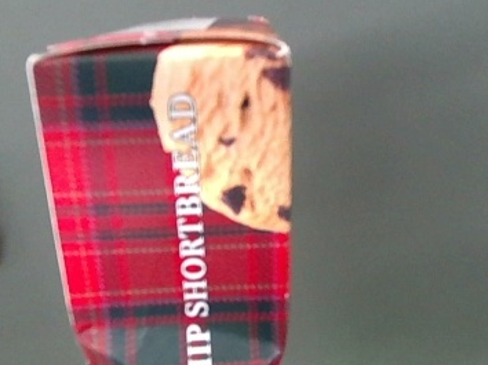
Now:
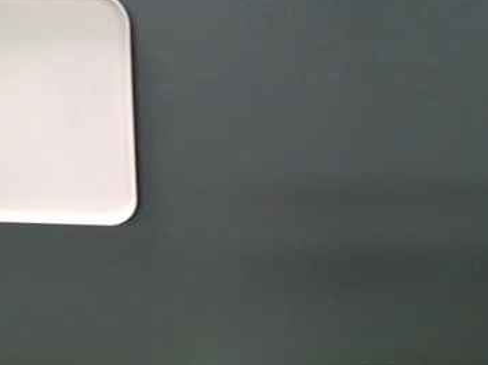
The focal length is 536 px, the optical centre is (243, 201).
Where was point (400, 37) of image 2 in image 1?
out of view
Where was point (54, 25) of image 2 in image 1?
out of view
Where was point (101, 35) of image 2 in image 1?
out of view
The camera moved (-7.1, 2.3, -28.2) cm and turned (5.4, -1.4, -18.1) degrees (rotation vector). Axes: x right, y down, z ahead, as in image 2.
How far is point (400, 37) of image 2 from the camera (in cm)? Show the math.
Same point in image 1: out of view, so can't triangulate
Estimated depth ≈ 57.9 cm
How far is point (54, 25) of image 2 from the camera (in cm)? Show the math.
Same point in image 1: out of view, so can't triangulate
Estimated depth ≈ 58.2 cm
